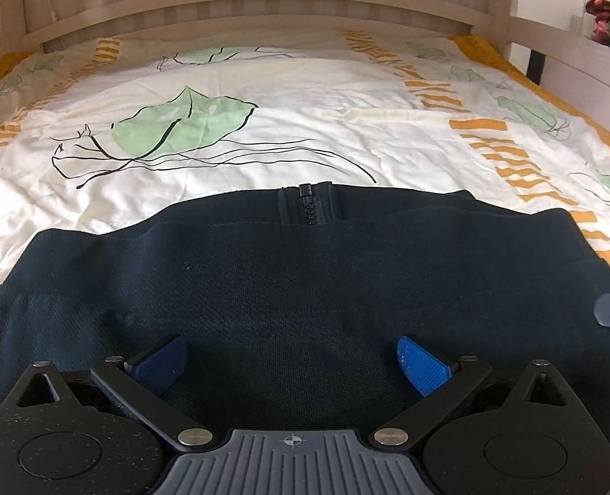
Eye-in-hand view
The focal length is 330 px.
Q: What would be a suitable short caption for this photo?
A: Gripper facing clothing on a bed
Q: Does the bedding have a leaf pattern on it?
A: Yes, green leaves
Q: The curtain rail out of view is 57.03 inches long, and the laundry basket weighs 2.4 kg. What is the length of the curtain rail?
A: The curtain rail is 57.03 inches long.
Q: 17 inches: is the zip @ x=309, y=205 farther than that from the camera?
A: Nope
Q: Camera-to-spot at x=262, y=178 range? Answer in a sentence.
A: The spot at x=262, y=178 sits about 10.9 inches away.
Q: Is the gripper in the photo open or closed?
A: The gripper is open.
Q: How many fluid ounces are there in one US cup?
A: There are 8 US fluid ounces in one US cup.
